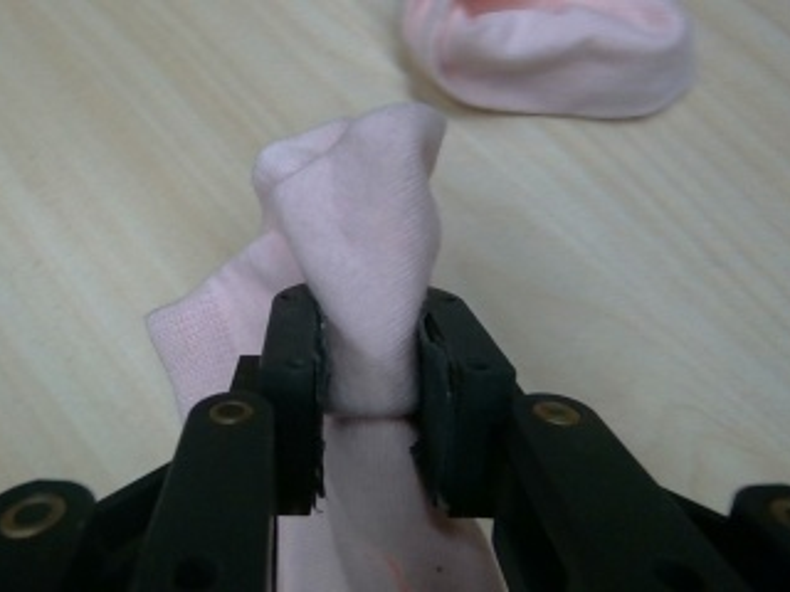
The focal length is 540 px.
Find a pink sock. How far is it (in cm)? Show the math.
Location: (586, 57)
Edges: (415, 59), (692, 59)
Size in pixels = 692 - 415 = 277 px
Actual size ~ 8.7 cm
Depth = focal length * actual size / size in pixels = 540 * 8.7 / 277 = 17.0 cm
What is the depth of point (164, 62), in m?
0.190
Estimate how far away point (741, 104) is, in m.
0.167
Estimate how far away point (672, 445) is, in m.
0.158
